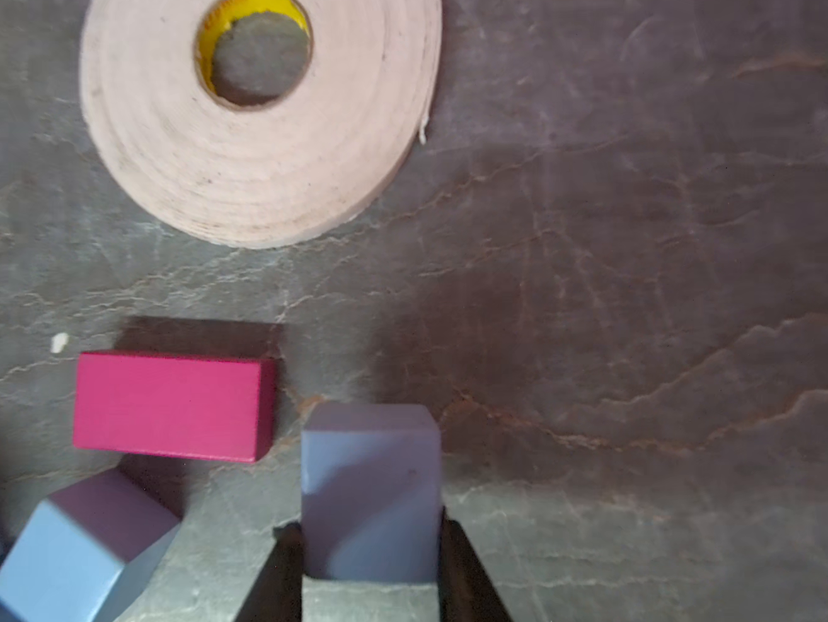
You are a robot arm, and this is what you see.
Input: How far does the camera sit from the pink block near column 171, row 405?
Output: 13.0 cm
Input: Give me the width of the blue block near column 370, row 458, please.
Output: 3.0 cm
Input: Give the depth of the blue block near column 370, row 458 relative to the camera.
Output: 9.0 cm
